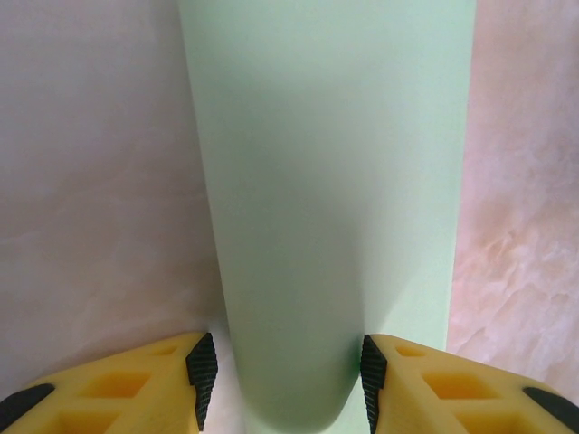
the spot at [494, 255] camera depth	0.144 m
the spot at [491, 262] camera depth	0.144 m
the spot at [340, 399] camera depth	0.109 m
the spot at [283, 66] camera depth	0.080 m
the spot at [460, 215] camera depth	0.127 m
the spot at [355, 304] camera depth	0.106 m
